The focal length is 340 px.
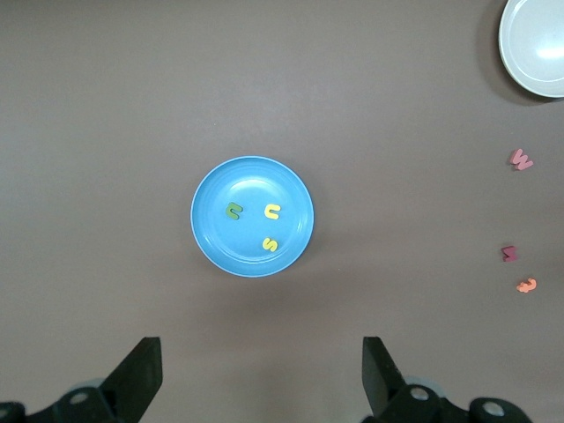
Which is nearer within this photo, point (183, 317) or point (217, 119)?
point (217, 119)

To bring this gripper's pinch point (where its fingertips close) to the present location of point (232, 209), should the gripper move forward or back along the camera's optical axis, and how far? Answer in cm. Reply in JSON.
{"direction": "forward", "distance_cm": 39.9}

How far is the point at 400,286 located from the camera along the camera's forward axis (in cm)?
59.5

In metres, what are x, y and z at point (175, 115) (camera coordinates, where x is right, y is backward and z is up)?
(-0.176, -0.549, 0.161)

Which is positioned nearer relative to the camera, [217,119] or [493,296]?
[217,119]

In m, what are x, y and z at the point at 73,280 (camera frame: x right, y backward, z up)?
(-0.366, -0.587, -0.113)

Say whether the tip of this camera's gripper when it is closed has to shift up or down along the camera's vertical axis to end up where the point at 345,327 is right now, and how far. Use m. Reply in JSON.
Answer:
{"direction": "down", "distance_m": 0.136}

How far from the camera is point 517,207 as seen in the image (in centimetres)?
57.8

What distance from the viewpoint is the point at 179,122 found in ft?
1.808

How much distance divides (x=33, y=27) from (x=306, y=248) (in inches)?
21.72

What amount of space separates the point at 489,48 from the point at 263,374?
2.199ft

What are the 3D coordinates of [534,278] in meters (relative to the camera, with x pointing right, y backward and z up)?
(0.440, -0.596, -0.110)

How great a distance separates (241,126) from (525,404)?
0.720 meters

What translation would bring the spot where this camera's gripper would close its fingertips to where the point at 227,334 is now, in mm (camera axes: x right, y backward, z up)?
(-91, -440, -149)

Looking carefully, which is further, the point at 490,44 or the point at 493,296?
the point at 493,296

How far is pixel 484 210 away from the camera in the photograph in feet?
1.894

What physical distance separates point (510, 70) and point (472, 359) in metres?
0.496

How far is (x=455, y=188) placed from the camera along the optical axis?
1.875 ft

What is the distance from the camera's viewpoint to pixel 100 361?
60.9cm

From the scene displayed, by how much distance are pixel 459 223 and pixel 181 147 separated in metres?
0.483

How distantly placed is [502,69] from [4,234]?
0.869 m

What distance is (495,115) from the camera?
555 mm

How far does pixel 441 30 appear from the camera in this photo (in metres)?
0.535

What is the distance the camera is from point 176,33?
0.531m

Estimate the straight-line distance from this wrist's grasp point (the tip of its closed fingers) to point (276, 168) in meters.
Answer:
0.407
